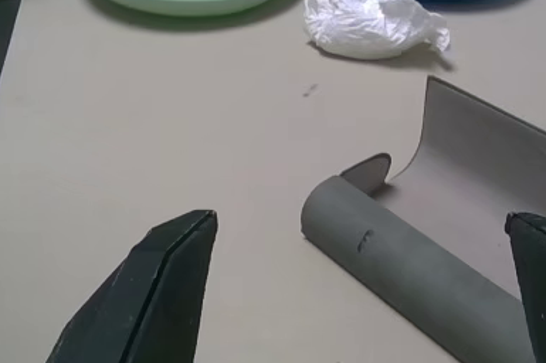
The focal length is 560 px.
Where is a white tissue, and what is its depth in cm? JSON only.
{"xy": [375, 21], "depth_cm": 36.5}
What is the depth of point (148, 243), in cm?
10.7
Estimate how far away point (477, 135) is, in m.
0.266
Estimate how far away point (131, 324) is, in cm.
8.5
